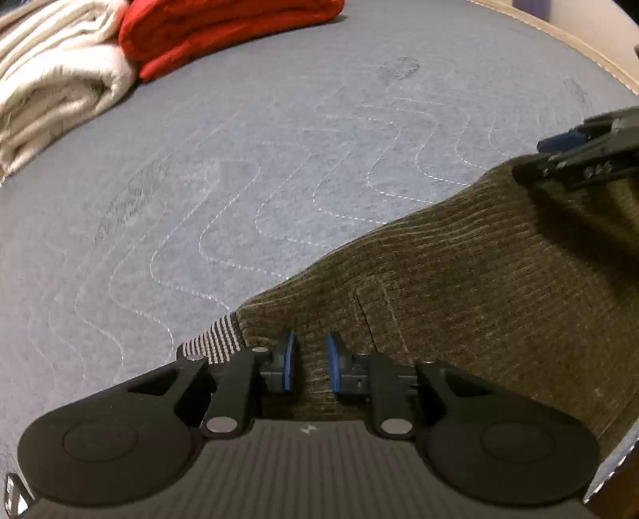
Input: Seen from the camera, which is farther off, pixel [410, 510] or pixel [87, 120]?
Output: pixel [87, 120]
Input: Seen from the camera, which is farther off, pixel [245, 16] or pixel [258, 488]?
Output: pixel [245, 16]
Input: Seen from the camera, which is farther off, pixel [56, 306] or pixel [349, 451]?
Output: pixel [56, 306]
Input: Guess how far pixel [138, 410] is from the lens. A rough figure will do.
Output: 6 cm
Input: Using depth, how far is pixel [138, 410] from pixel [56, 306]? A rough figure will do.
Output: 32 cm
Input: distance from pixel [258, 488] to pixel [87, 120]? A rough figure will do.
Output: 96 cm
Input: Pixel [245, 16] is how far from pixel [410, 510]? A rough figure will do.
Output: 92 cm
